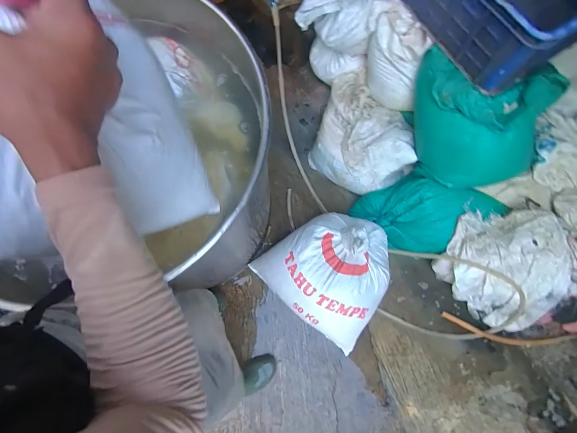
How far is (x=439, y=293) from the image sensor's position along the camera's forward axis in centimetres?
136.9

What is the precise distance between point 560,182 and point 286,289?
3.655 ft

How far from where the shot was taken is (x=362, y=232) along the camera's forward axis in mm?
1163

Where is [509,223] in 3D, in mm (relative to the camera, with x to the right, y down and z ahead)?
(829, 28, 1183)

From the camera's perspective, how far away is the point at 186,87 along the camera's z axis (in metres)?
0.875

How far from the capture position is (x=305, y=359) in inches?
50.53

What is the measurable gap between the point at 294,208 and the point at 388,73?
2.154ft

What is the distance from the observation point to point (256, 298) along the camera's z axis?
1328 millimetres

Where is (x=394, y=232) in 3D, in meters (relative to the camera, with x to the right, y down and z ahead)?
(0.437, 0.066, 1.292)

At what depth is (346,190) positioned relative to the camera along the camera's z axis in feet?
4.748

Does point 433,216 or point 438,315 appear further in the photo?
point 438,315

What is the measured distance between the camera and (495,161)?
1.134 meters

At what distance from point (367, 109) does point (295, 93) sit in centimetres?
42.1

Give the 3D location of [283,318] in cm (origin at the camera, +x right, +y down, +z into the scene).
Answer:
(-2.0, 42.3, 130.8)

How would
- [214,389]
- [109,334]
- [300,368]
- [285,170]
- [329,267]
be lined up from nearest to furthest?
[109,334], [214,389], [329,267], [300,368], [285,170]

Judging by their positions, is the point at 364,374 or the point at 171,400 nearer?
the point at 171,400

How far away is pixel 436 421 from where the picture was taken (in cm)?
125.9

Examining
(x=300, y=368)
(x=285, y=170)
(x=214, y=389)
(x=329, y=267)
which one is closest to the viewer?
(x=214, y=389)

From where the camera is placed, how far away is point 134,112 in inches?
13.20

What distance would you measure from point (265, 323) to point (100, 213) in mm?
1180

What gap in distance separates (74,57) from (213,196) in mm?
401

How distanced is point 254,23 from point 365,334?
155.2cm

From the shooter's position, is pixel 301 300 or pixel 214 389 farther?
pixel 301 300
